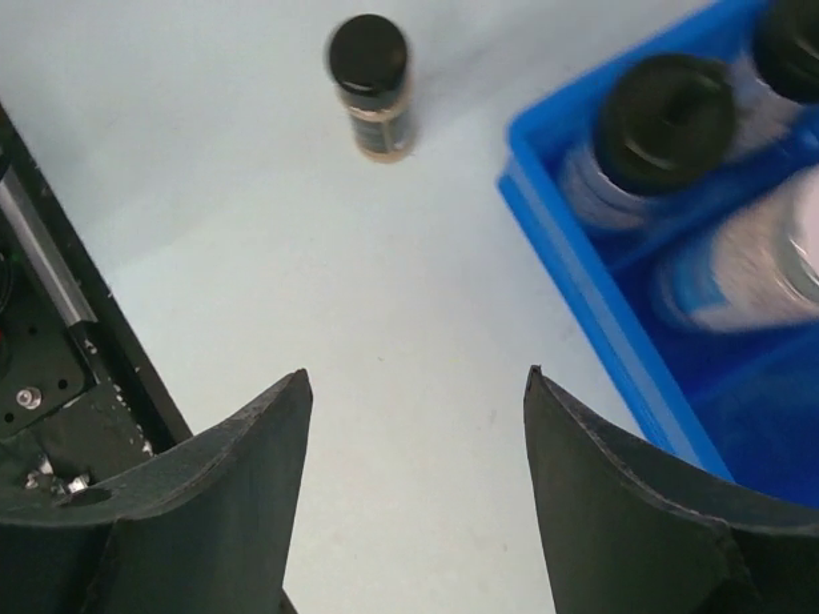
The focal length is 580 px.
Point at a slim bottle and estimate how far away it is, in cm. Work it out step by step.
Position in the image: (654, 143)
Endpoints: (611, 92), (687, 186)
Apparent span = √((687 - 611)² + (186 - 92)²) = 121 px
Physical span ≈ 5.5 cm
Depth = focal length · physical span / apparent span = 580 · 5.5 / 121 = 26.4 cm
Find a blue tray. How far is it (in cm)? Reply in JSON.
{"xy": [755, 402], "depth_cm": 35.3}
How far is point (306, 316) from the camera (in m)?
0.37
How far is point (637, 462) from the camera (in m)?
0.09
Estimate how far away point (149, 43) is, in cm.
38.6
